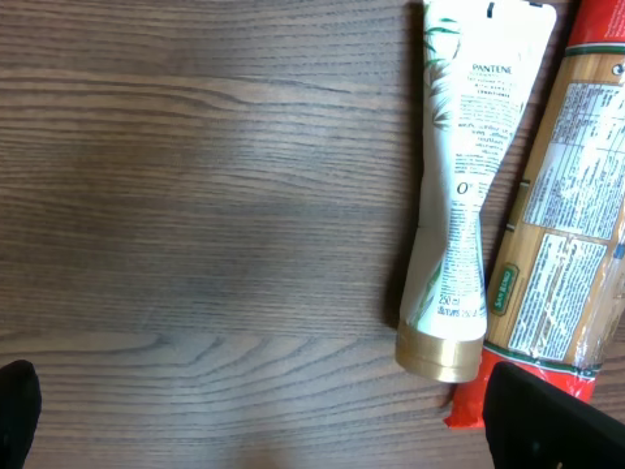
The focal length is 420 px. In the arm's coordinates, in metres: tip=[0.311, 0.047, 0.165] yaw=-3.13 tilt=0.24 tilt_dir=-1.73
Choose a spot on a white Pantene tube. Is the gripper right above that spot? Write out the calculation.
White Pantene tube: pixel (486, 37)
Where the gripper would land: (242, 230)
Gap right in the image ≈ 0.127 m
Gap up in the image ≈ 0.109 m
Image right, in the arm's axes = (cos(yaw), sin(yaw)) = (cos(-3.13), sin(-3.13)) = (-1.000, -0.012)
Image up, in the arm's axes = (-sin(yaw), cos(yaw)) = (0.012, -1.000)
Move = gap right · image right + gap up · image up = 0.127 · (-1.000, -0.012) + 0.109 · (0.012, -1.000) = (-0.126, -0.111) m
Target = tip + move = (0.311, 0.047) + (-0.126, -0.111) = (0.185, -0.064) m
Length of the move = √((-0.126)² + (-0.111)²) = 0.168 m
Lined up (within 0.02 m)? 0.168 ≥ 0.02, so no
